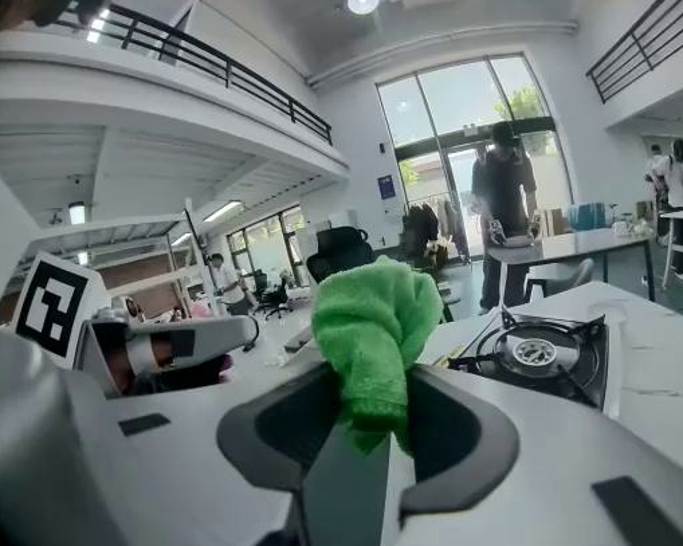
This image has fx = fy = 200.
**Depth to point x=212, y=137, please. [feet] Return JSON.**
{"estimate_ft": 5.3}

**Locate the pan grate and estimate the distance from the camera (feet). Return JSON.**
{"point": [542, 350], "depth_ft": 0.7}

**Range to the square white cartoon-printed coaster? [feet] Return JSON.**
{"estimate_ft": null}

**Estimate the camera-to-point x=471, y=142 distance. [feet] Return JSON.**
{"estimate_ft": 9.3}

